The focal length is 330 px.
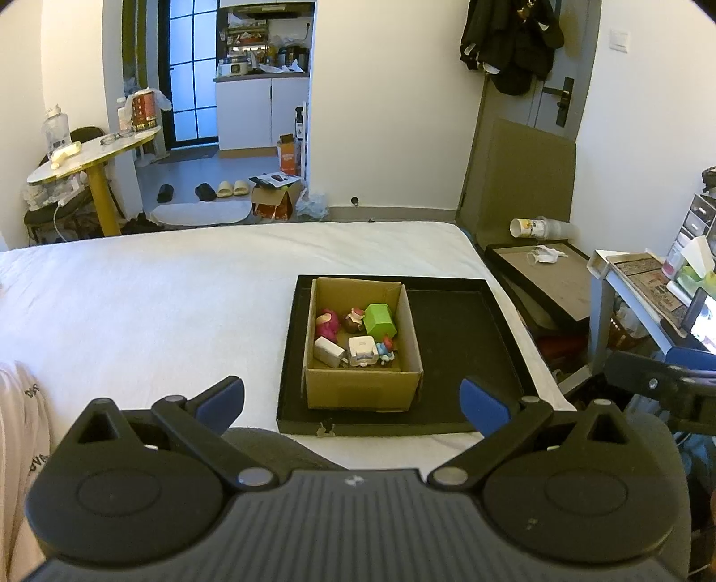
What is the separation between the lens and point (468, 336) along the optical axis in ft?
1.979

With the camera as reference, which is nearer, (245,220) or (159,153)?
(245,220)

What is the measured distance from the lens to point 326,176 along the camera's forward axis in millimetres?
1727

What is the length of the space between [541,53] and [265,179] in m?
1.497

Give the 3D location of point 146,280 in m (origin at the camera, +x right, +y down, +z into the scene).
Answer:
(-0.478, -0.045, 0.662)

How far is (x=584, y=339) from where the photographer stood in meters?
0.791

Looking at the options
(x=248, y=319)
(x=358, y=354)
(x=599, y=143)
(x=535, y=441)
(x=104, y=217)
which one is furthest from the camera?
(x=104, y=217)

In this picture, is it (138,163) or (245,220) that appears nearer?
(245,220)

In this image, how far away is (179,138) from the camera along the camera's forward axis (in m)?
2.802

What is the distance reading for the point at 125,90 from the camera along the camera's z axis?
2.069 m

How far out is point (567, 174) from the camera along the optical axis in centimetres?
93.5

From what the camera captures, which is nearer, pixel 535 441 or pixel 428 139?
pixel 535 441

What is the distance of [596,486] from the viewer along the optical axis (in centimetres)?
4.5

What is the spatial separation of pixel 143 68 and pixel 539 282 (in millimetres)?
3579

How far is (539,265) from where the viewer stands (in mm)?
852

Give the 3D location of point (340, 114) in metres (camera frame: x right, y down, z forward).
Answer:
(-0.066, -0.934, 1.507)

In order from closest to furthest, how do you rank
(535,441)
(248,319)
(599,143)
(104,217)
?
1. (535,441)
2. (248,319)
3. (599,143)
4. (104,217)

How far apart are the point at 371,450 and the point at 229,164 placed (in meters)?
2.652

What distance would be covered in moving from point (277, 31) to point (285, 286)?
2896 mm

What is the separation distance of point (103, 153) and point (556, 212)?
4.923ft

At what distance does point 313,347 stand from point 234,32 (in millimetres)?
3125

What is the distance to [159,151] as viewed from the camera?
2694 mm

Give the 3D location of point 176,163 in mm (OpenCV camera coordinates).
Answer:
(-1607, -1236, 2542)
